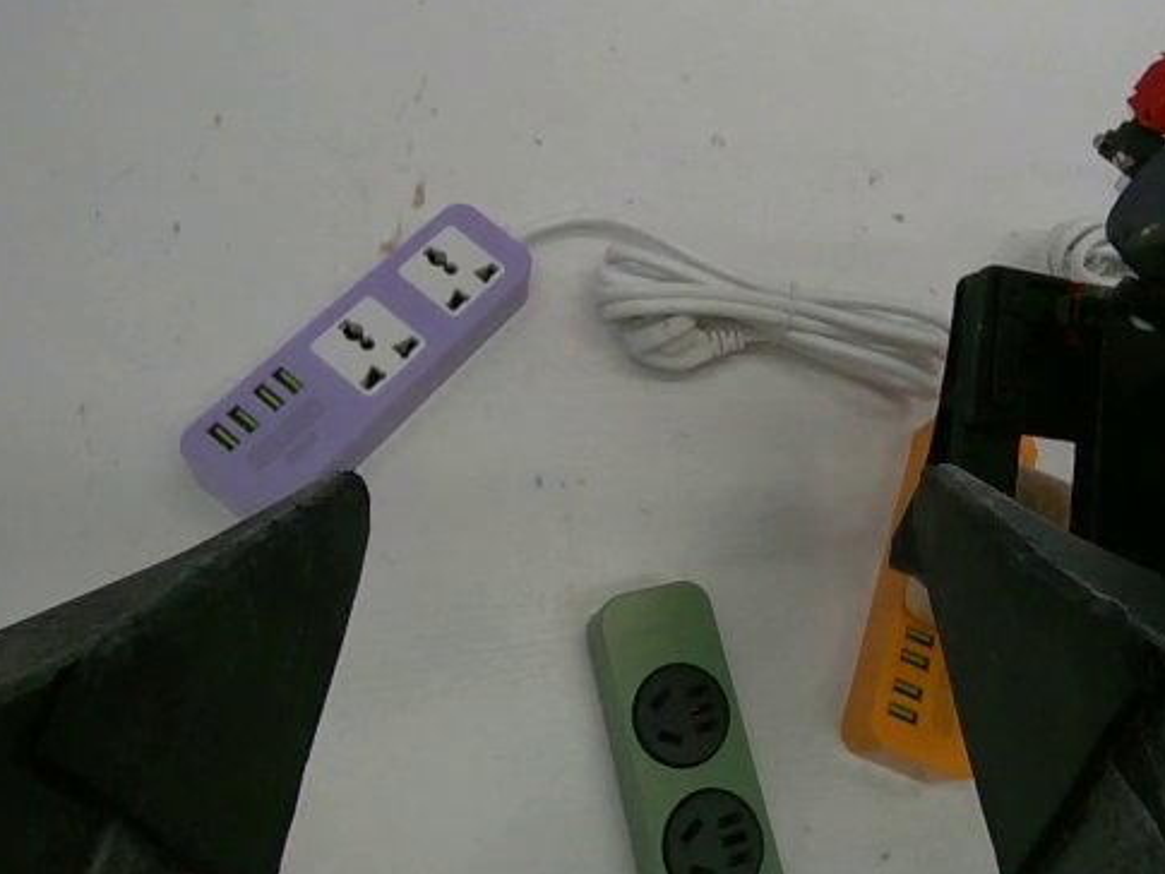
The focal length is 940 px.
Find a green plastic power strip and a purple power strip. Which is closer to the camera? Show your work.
Green plastic power strip: at (692, 798), depth ≈ 33.1 cm
Purple power strip: at (320, 404), depth ≈ 36.5 cm
Depths: 33.1 < 36.5
Answer: green plastic power strip
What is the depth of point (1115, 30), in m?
0.64
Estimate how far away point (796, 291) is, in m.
0.44
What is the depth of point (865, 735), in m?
0.36
